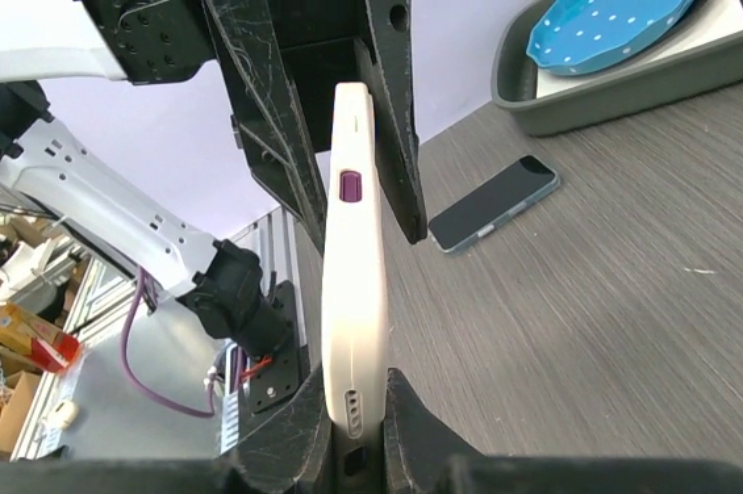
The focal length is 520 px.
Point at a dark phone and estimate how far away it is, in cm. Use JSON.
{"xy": [527, 180], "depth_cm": 57.9}
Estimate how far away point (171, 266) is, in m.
0.512
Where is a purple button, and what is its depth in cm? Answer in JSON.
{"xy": [349, 178], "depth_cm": 12.4}
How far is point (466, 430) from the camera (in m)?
0.440
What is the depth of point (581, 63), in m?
0.572
